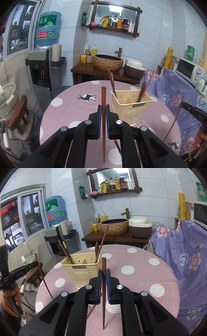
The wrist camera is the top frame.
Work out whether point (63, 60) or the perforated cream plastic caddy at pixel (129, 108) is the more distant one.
point (63, 60)
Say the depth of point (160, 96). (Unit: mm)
798
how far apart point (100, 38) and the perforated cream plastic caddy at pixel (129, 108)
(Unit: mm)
1136
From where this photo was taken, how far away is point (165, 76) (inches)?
36.2
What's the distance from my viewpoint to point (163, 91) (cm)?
85.7
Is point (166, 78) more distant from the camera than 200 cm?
no
